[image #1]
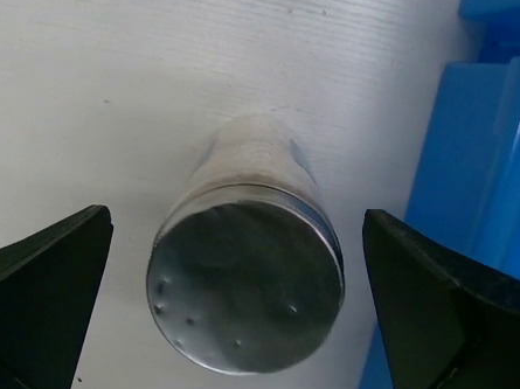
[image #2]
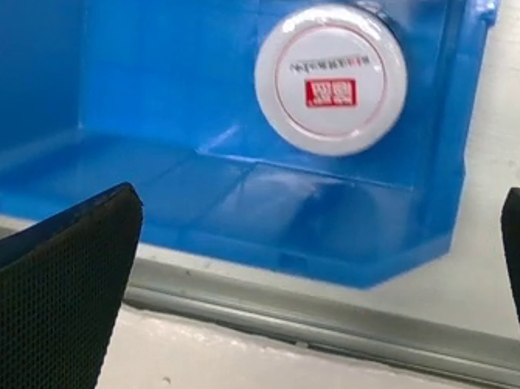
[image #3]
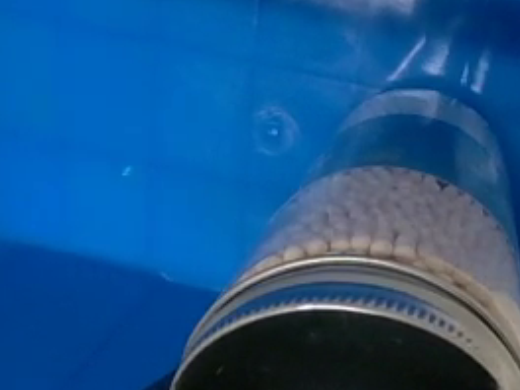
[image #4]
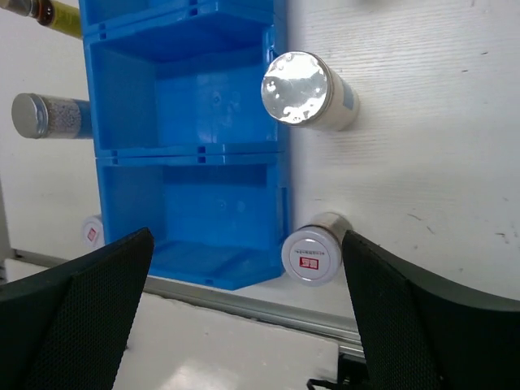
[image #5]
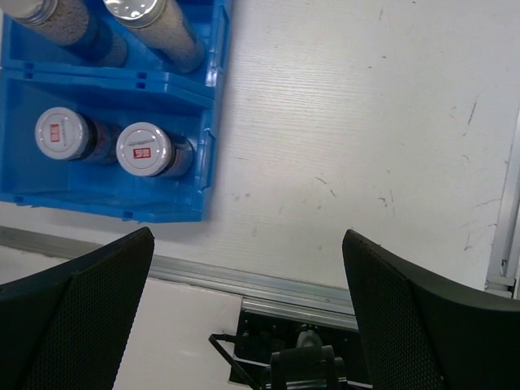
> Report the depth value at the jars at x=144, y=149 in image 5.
35.7 cm
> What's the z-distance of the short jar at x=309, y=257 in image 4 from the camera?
32.8 cm
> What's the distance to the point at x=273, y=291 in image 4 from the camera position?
46.3 cm
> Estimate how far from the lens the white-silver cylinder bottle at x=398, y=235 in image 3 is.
13.1 cm
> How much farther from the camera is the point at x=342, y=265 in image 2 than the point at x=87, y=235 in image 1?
11.3 cm
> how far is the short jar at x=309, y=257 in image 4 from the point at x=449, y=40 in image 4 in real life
26.6 cm
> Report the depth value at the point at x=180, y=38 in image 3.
26.5 cm
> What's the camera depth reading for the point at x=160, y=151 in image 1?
27.1 cm
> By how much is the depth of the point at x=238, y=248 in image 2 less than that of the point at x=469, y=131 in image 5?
15.3 cm
